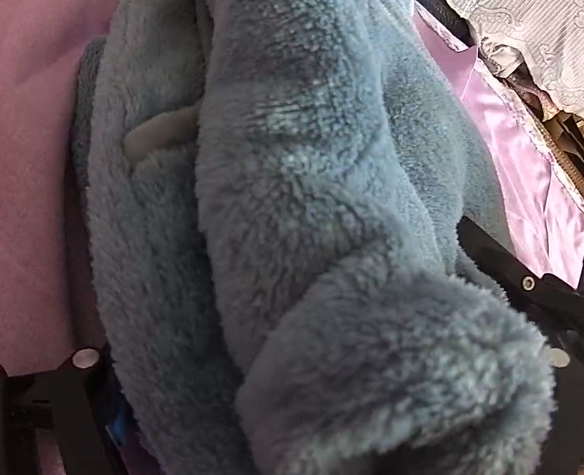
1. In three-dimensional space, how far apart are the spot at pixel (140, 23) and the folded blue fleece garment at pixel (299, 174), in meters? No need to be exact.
Roughly 0.06 m.
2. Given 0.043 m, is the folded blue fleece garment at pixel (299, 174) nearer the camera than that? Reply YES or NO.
NO.
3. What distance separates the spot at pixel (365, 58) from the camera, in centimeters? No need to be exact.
Roughly 7 cm.
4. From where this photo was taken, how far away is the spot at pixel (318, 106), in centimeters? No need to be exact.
Roughly 6 cm.
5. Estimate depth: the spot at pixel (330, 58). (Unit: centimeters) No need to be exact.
Roughly 6 cm.
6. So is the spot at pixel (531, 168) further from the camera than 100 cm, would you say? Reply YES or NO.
NO.
